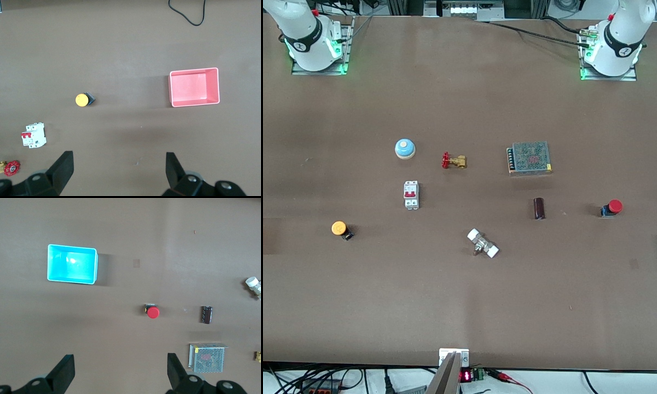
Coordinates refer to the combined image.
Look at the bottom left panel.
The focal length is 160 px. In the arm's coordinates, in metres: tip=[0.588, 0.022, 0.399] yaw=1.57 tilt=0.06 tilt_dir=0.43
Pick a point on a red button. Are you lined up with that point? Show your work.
Red button: pixel (152, 312)
Where the gripper would land: (125, 298)
Error right in the image ≈ 0.084 m
Error up in the image ≈ -0.035 m
Image right, in the arm's axes = (cos(yaw), sin(yaw)) = (cos(1.57), sin(1.57)) = (0.001, 1.000)
Image up, in the arm's axes = (-sin(yaw), cos(yaw)) = (-1.000, 0.001)
Move = error right × image right + error up × image up = 0.084 × (0.001, 1.000) + (-0.035) × (-1.000, 0.001) = (0.035, 0.084) m
Goal = tip + move = (0.588, 0.022) + (0.035, 0.084) = (0.623, 0.106) m
Distance to move = √(0.035² + 0.084²) = 0.091 m
Lined up (within 0.02 m)? 0.091 ≥ 0.02, so no
